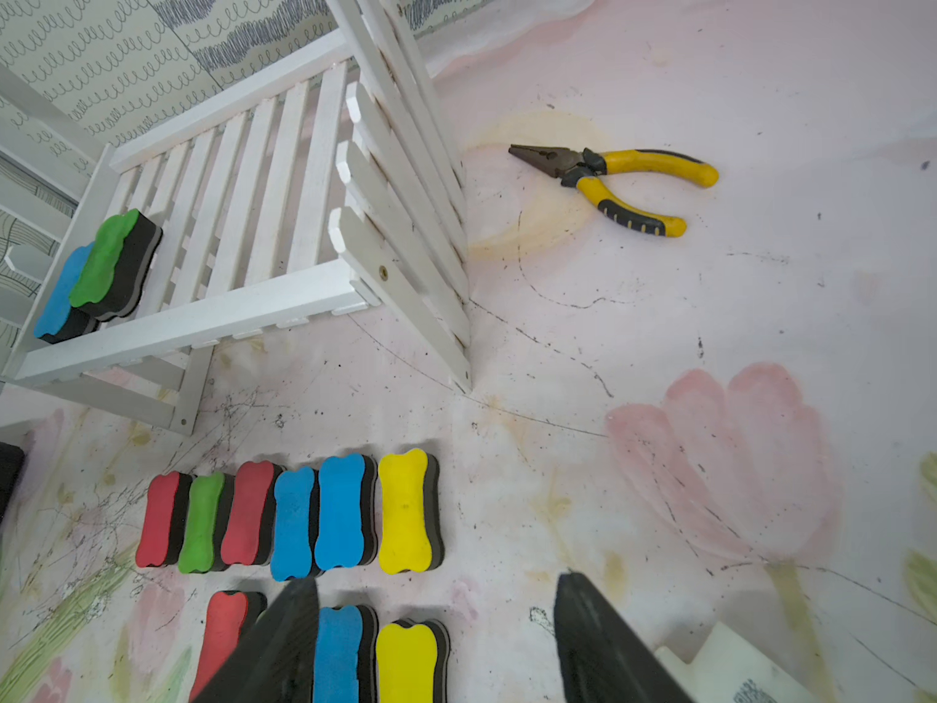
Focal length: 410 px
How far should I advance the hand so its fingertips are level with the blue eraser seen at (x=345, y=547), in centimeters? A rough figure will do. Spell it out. Thirteen centimetres.
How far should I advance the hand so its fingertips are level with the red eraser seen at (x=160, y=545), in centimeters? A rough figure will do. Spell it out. Eighteen centimetres.
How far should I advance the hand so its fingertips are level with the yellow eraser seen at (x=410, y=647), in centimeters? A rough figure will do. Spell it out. Eight centimetres.
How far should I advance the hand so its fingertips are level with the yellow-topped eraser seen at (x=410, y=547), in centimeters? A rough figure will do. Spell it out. Twelve centimetres.
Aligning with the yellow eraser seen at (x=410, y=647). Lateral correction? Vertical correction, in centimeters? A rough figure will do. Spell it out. Left by one centimetre, then down by fifteen centimetres.
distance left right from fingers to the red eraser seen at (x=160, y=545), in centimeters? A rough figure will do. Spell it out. Left by twenty-three centimetres.
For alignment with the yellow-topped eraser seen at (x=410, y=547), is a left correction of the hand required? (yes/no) Yes.
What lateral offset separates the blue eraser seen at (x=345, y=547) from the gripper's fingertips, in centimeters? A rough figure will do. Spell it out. Left by six centimetres.
